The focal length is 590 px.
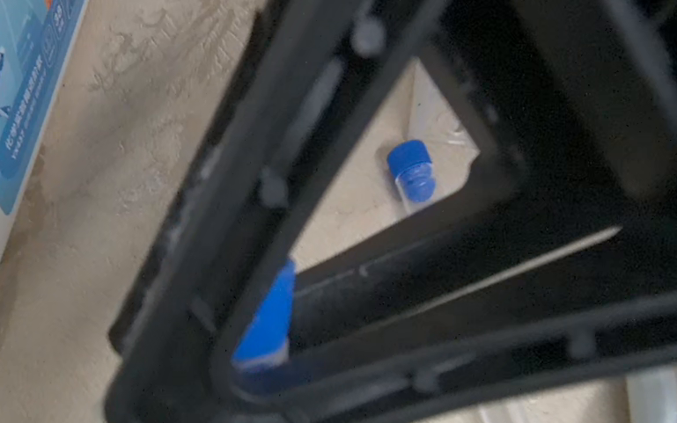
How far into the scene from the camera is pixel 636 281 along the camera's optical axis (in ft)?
0.217

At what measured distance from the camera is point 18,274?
218 millimetres

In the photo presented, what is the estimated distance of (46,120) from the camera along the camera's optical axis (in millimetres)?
236

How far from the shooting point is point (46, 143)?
24.6 centimetres

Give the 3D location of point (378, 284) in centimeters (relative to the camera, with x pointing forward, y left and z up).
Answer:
(9.0, -0.5, -1.0)

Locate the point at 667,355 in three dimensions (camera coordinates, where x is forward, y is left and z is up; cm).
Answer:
(6.4, -3.1, -1.4)

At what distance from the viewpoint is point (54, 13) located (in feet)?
0.754

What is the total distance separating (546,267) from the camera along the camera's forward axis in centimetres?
7.4

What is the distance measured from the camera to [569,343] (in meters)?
0.066

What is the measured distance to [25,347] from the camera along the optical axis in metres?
0.206

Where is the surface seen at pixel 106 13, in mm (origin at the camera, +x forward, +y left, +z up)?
(281, 114, 90)

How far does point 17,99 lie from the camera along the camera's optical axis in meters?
0.205

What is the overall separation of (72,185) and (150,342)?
204 millimetres
